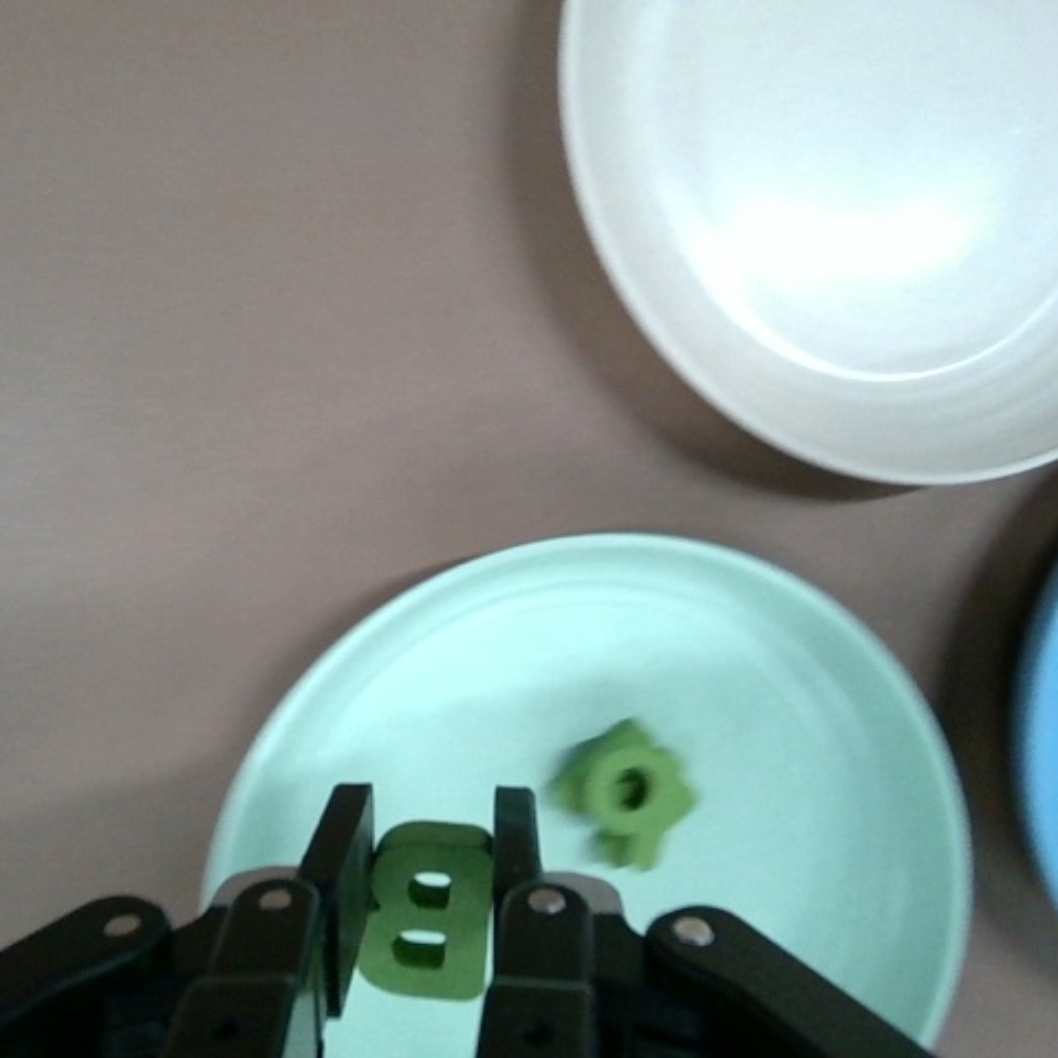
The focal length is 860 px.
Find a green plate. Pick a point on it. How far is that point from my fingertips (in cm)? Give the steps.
Where the fingertips would meet: at (431, 861), depth ≈ 16.4 cm
Green plate: at (823, 832), depth ≈ 24.0 cm
Ahead = object depth - fingertip depth = 24.0 - 16.4 = 7.6 cm
Right of the fingertips ≈ 10.6 cm
Down from the fingertips ≈ 2.1 cm
Total distance = √(ahead² + right² + down²) = √(7.6² + 10.6² + 2.1²) = 13.2 cm
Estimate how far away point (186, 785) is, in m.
0.225
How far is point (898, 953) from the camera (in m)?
0.238
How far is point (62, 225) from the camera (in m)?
0.211
